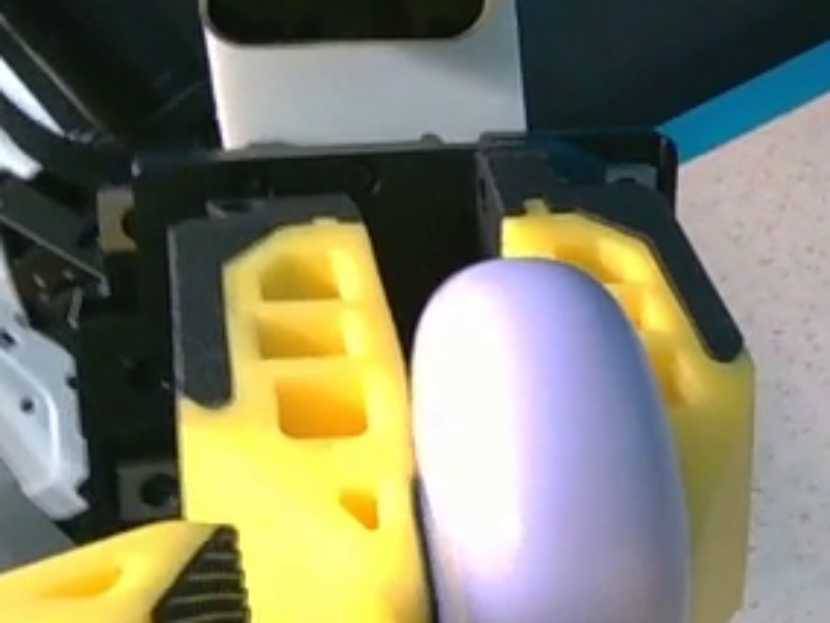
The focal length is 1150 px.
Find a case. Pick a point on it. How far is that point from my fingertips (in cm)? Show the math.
Where the fingertips would meet: at (576, 580), depth: about 9.3 cm
Case: at (547, 554), depth: about 9.5 cm
Forward = object depth - fingertip depth = 9.5 - 9.3 = 0.2 cm
Right of the fingertips: about -0.2 cm
Down from the fingertips: about -0.1 cm
Straight-line distance = sqrt(forward^2 + right^2 + down^2) = sqrt(0.2^2 + (-0.2)^2 + (-0.1)^2) = 0.3 cm
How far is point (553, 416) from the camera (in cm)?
10.0
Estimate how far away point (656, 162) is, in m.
0.20
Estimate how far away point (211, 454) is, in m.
0.12
